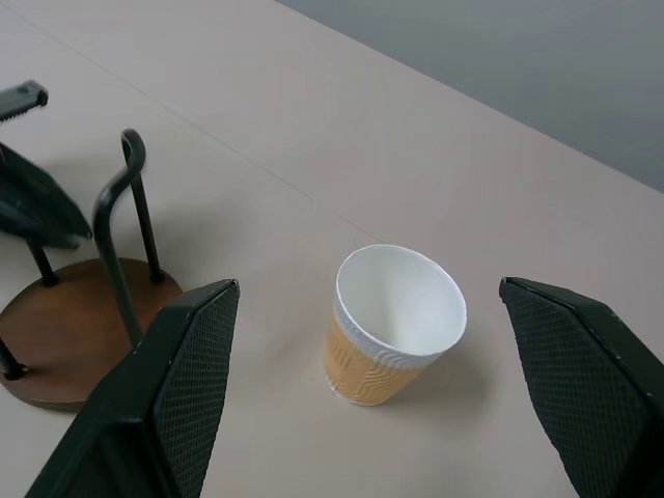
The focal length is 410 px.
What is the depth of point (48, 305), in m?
0.256
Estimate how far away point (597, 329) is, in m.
0.071
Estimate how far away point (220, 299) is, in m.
0.089
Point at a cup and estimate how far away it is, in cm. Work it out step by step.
Location: (399, 306)
Opposite edges: (385, 400), (409, 249)
Apparent size = sqrt((409 - 385)**2 + (400 - 249)**2) = 153 px
Physical size ~ 9.2 cm
Distance = focal length * physical size / apparent size = 410 * 9.2 / 153 = 24.7 cm
